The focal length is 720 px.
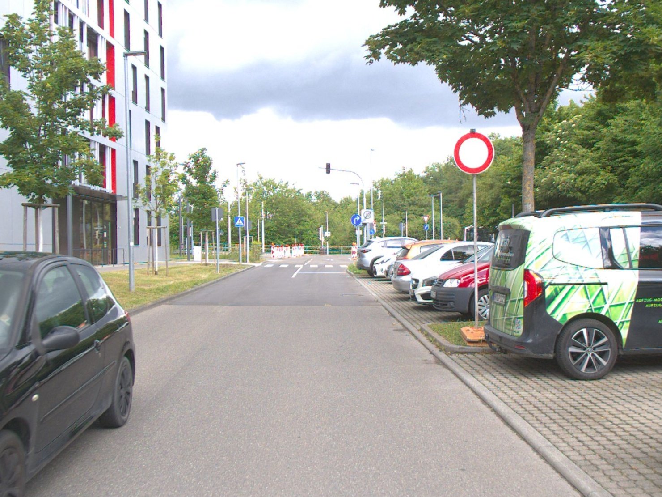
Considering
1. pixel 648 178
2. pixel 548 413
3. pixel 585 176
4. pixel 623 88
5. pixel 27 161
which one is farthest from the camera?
pixel 585 176

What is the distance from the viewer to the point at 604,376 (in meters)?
7.86

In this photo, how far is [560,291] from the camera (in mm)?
7921

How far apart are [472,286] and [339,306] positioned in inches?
212

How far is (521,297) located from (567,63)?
14.9 ft

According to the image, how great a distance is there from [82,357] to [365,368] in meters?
4.82

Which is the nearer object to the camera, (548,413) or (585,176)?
(548,413)

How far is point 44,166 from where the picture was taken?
16.1 m

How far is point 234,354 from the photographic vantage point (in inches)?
401

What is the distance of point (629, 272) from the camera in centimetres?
756

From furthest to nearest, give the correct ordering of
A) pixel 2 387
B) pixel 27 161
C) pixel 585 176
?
pixel 585 176 → pixel 27 161 → pixel 2 387

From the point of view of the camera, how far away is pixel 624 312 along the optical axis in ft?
24.4

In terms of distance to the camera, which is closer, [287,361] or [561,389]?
[561,389]

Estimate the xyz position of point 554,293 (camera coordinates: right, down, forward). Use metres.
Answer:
(2.45, 0.47, 7.91)

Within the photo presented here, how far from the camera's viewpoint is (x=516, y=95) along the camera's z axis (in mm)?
11947

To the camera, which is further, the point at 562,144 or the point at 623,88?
the point at 562,144

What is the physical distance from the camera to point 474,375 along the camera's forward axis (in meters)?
8.46

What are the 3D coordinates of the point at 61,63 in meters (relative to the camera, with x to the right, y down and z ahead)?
(-6.19, -4.03, 16.51)

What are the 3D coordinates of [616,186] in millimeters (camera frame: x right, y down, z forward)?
(10332, -2142, 26106)

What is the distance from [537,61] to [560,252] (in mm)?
3994

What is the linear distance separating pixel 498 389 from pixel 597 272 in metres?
1.69

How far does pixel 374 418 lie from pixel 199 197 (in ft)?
113

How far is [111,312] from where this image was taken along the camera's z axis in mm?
5718
